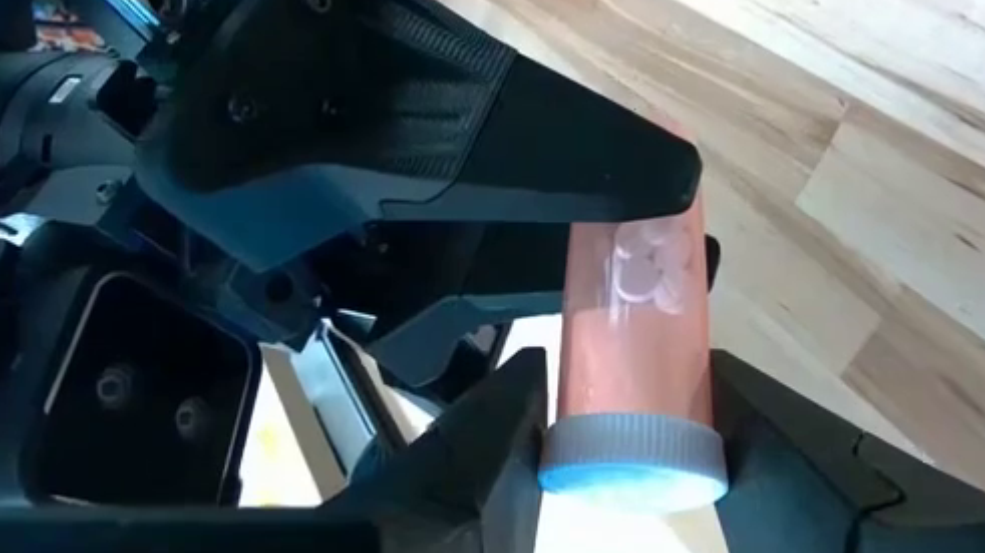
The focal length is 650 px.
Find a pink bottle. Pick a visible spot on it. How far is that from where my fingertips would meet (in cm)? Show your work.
Where the fingertips would meet: at (634, 381), depth: about 11.0 cm
Pink bottle: at (634, 459), depth: about 8.2 cm
Forward = object depth - fingertip depth = 8.2 - 11.0 = -2.8 cm
Right of the fingertips: about -0.2 cm
Down from the fingertips: about 0.5 cm
Straight-line distance = sqrt(forward^2 + right^2 + down^2) = sqrt((-2.8)^2 + (-0.2)^2 + 0.5^2) = 2.9 cm
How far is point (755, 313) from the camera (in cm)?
26.3
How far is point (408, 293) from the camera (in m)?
0.154
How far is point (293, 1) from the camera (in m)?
0.106
